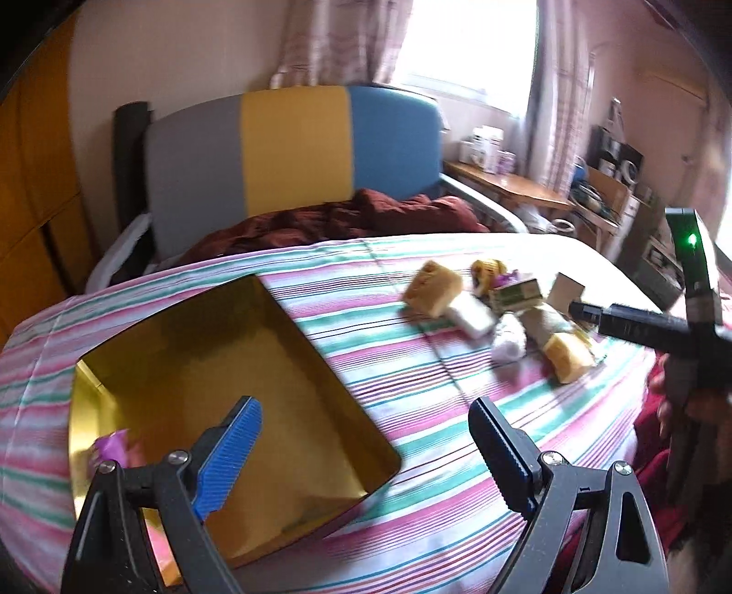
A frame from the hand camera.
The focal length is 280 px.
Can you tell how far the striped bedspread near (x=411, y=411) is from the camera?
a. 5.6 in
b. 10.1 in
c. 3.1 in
b. 10.1 in
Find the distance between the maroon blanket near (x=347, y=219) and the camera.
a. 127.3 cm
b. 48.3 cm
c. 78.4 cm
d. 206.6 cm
c. 78.4 cm
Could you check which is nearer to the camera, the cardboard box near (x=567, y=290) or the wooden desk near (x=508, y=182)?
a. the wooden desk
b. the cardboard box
b. the cardboard box
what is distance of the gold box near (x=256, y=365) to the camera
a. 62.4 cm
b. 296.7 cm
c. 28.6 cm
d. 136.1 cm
c. 28.6 cm
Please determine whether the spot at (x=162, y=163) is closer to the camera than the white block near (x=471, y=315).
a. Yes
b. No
b. No
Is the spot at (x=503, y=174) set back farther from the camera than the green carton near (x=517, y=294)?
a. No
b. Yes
b. Yes
